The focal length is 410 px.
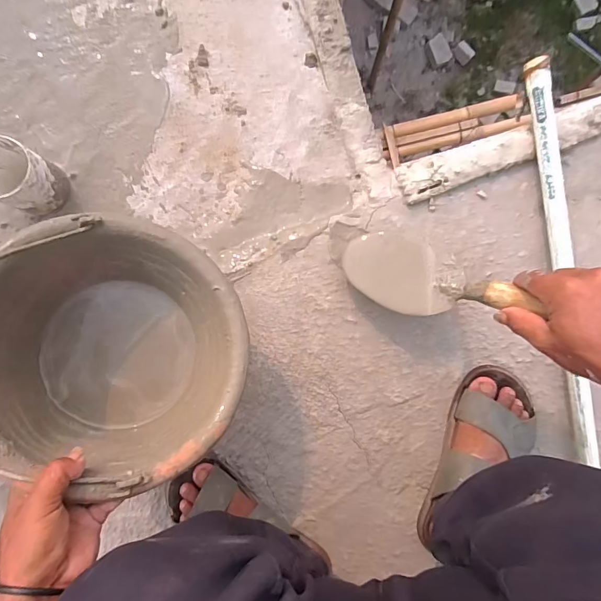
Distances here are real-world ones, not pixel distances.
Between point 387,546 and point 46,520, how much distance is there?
45.3 cm

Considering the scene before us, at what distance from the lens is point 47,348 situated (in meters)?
0.449

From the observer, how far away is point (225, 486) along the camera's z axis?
0.511 m

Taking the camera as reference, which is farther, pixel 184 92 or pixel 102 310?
pixel 184 92

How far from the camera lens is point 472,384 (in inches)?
21.00

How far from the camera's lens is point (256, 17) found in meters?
0.571

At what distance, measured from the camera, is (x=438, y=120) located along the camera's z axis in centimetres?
227.5

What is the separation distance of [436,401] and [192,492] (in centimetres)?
34.2

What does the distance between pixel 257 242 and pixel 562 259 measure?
1.248 feet

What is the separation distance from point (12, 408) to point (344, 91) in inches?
20.99

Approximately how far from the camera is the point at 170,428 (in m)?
0.427

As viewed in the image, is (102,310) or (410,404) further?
(410,404)

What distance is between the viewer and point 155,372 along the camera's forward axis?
0.477 meters

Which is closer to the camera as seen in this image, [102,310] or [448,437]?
[102,310]

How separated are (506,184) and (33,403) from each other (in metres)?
0.612

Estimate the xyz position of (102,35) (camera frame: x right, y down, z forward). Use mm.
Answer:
(-279, -370, 574)

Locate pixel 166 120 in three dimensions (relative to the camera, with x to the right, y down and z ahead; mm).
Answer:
(-189, -250, 570)

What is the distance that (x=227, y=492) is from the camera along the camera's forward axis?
1.669ft

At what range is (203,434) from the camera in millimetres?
368

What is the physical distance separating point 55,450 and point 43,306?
155 millimetres

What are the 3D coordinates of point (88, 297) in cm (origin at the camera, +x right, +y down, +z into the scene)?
(-24.9, -0.3, 46.3)
